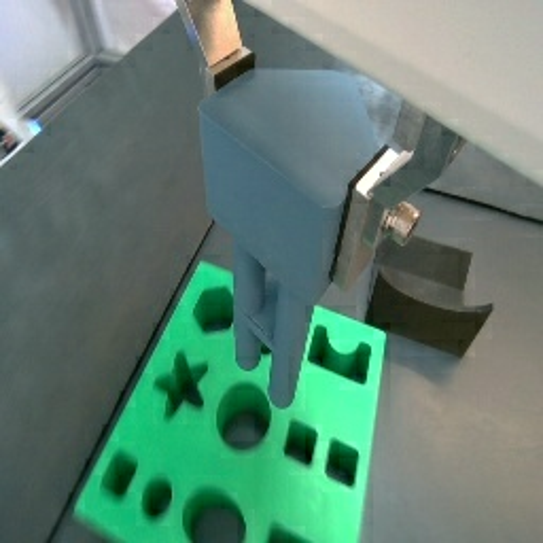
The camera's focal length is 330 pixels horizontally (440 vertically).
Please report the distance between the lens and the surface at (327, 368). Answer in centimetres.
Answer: About 38.3 centimetres from the camera.
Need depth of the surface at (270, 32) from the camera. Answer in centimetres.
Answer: Estimated at 59.7 centimetres.
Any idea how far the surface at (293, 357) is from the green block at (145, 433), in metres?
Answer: 0.197 metres or so.
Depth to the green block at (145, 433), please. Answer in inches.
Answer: Looks like 12.3 inches.
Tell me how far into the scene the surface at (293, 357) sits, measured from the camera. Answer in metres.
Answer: I'd say 0.188 metres.
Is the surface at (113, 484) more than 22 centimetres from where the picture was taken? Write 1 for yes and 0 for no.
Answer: 1
